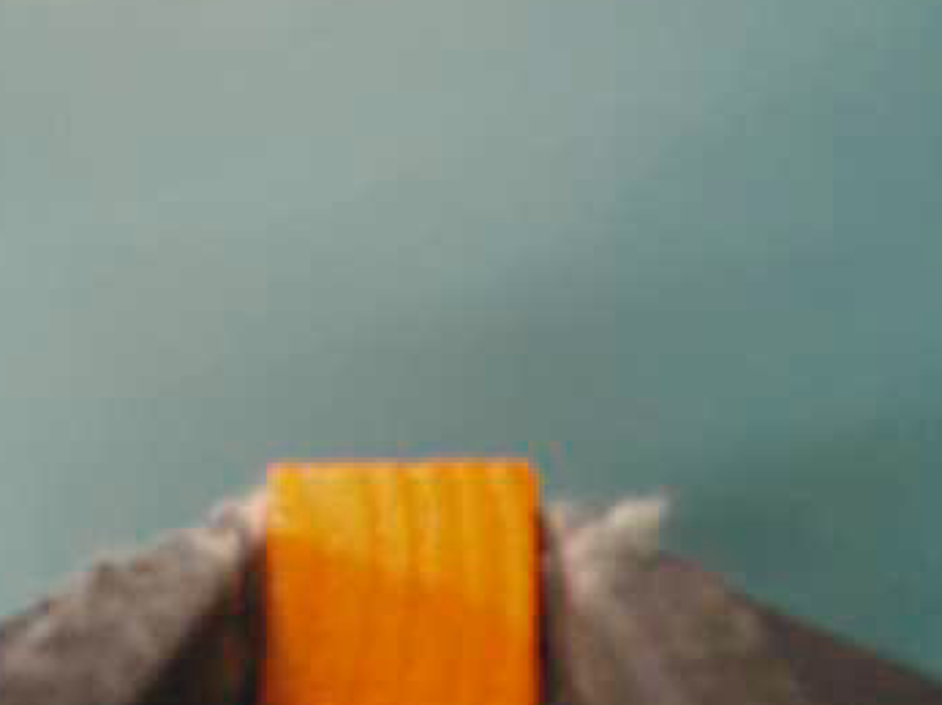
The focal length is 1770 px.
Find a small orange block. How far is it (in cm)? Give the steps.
Pixel: (401, 611)
Endpoints: (265, 619), (540, 619)
Size in the image = 540 - 265 = 275 px
Real size ~ 2.1 cm
Depth = focal length * real size / size in the image = 1770 * 2.1 / 275 = 13.5 cm
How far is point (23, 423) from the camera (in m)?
0.17
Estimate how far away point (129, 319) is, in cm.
17.3
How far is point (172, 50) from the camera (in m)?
0.18
